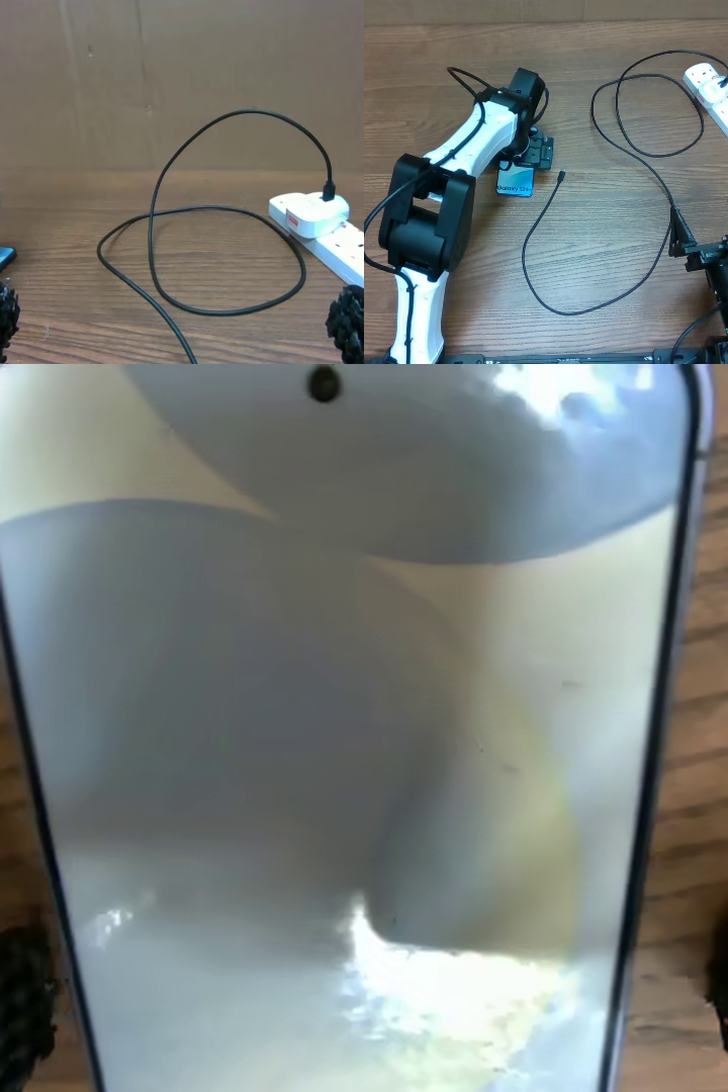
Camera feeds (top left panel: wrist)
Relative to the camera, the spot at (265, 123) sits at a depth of 58.7cm.
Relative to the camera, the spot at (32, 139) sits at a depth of 68.0cm.
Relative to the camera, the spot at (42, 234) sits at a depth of 47.1cm.
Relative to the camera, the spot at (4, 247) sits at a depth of 43.0cm.
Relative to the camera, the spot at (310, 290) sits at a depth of 33.9cm.
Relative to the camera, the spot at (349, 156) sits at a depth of 58.4cm.
